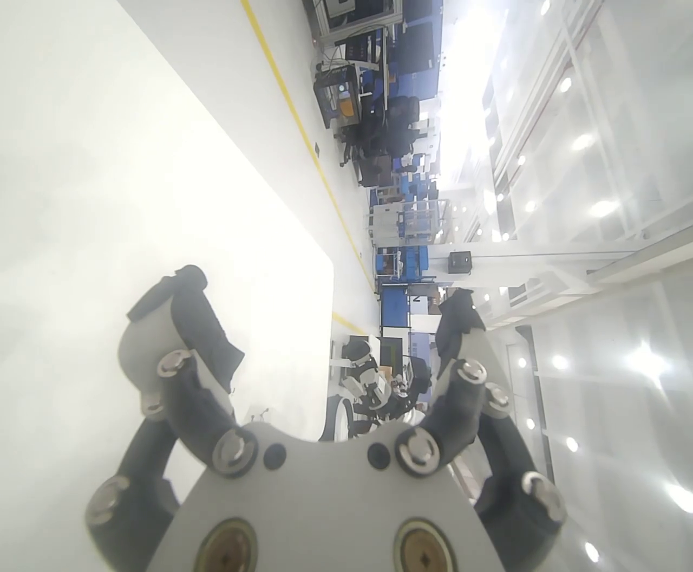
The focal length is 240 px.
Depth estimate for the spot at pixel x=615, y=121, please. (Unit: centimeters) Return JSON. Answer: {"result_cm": 335.1}
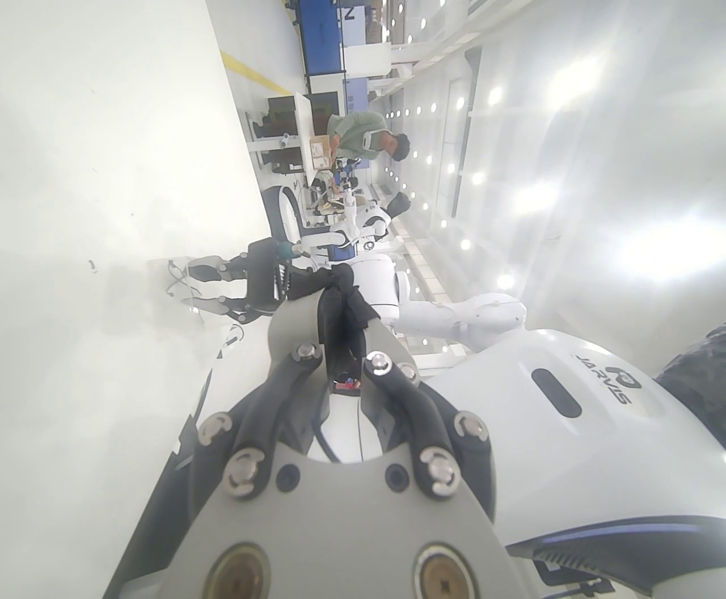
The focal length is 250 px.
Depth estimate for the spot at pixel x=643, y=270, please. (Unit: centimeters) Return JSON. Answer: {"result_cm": 281.2}
